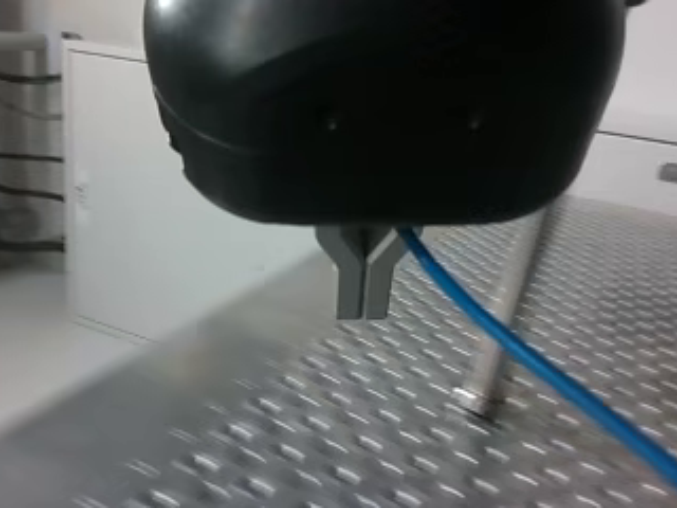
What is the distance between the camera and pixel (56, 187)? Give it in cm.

185.8 cm

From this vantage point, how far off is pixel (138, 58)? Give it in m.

1.382 m

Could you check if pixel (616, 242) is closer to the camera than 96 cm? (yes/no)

yes

